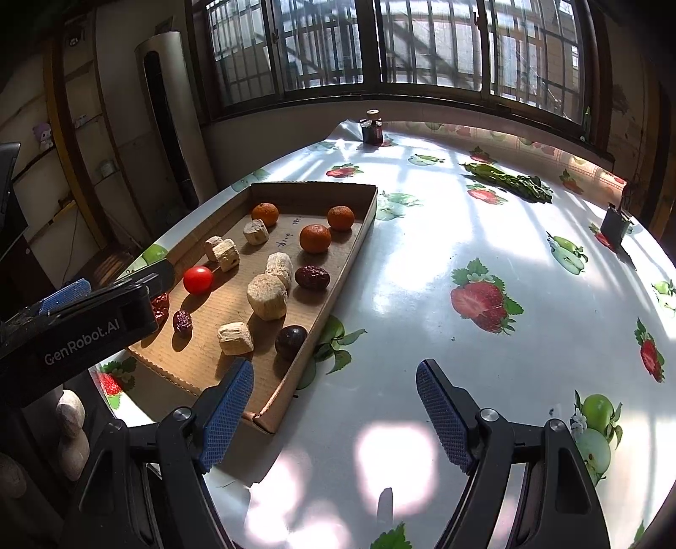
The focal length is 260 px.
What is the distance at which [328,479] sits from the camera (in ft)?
0.41

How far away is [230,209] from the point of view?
0.34m

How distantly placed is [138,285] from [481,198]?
0.44 metres

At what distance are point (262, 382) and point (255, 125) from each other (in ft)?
5.75

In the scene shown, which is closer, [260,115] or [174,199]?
[260,115]

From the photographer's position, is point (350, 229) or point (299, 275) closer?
point (299, 275)

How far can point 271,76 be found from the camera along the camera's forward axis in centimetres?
127.8

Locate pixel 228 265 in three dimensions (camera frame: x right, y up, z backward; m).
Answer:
(-0.111, 0.028, -0.257)

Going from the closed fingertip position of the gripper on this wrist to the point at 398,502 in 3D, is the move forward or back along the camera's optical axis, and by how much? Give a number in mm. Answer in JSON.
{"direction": "back", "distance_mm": 19}

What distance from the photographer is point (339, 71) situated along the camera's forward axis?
3.620 ft

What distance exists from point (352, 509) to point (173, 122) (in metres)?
1.99

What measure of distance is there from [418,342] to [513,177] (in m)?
0.41

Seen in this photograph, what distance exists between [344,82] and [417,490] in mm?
1692

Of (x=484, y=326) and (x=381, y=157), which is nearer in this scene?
(x=484, y=326)

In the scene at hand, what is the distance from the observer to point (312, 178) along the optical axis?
449mm

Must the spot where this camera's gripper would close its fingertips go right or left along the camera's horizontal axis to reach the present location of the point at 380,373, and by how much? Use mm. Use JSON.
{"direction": "right", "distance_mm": 32}

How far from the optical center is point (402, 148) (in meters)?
0.57

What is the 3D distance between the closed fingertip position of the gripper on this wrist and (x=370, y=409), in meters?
0.05

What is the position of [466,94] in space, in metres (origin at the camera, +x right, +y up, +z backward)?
(0.675, 1.007, -0.905)

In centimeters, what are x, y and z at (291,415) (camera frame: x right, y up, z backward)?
(-2.8, -8.3, -15.8)

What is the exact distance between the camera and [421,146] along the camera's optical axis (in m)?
0.58

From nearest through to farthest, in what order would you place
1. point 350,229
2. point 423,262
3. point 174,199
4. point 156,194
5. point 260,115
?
point 423,262 → point 350,229 → point 260,115 → point 156,194 → point 174,199

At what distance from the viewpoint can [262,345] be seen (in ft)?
0.65

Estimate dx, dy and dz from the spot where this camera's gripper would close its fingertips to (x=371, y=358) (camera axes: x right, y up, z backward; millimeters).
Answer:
(26, -12, -54)

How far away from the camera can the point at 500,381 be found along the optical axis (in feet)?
0.50

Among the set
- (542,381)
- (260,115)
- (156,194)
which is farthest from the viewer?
(156,194)

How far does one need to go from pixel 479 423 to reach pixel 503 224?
0.32m
